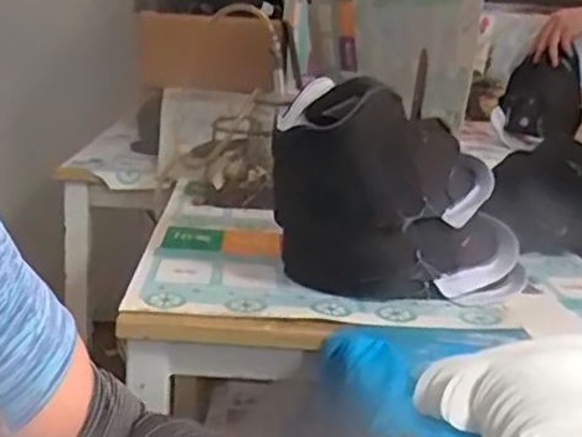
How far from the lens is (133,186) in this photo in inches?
48.54

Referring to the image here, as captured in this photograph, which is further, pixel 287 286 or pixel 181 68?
pixel 181 68

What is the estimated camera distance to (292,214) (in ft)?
2.58

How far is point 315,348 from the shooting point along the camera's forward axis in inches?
27.53

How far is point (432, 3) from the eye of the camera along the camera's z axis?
111.7cm

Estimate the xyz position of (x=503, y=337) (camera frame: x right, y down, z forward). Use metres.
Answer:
(0.203, 0.114, 0.714)

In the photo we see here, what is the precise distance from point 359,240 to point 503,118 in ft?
3.26

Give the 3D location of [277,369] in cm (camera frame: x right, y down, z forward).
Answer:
(-1.3, 14.5, 71.0)

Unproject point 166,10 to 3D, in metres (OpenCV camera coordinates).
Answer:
(-0.271, -0.455, 1.604)

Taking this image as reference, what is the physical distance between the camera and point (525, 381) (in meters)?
0.55

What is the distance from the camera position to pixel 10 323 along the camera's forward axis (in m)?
0.30

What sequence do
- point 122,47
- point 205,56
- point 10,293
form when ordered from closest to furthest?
1. point 10,293
2. point 205,56
3. point 122,47

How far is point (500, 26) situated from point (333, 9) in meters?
0.72

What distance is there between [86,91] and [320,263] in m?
1.17

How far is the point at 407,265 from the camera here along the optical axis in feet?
2.57

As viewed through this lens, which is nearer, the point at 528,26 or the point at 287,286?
the point at 287,286

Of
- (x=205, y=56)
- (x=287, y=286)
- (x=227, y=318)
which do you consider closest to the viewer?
(x=227, y=318)

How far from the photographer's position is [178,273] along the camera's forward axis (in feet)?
2.60

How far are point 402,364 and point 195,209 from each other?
1.629ft

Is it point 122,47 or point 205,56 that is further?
point 122,47

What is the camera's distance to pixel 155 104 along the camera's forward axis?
1.60m

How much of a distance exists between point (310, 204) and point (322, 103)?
0.343 feet

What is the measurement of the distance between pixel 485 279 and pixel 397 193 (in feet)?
0.55
